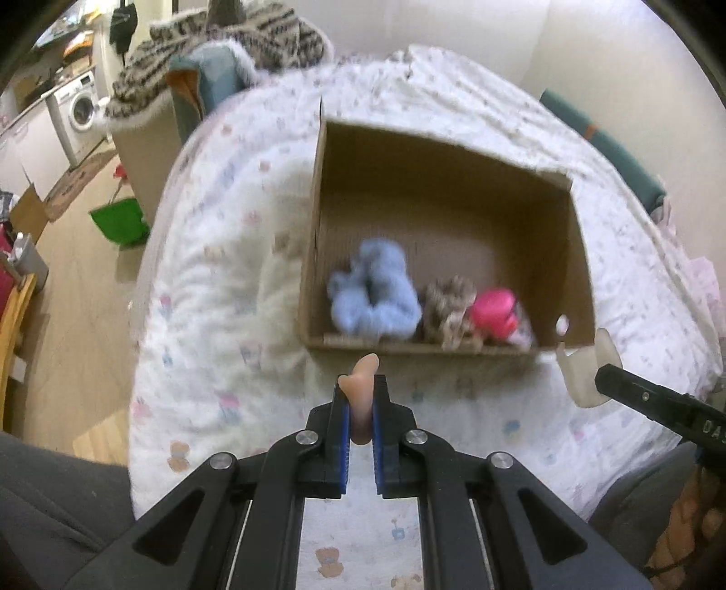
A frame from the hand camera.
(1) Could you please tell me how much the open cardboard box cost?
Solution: Can't tell from the photo
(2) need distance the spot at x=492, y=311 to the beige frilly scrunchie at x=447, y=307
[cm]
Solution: 4.4
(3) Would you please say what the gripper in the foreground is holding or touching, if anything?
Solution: A small beige, skin-toned object
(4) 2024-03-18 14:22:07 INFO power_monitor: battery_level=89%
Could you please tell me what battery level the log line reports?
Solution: The log line reports a battery level of 89%.
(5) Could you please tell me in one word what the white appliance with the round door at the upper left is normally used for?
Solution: Laundry
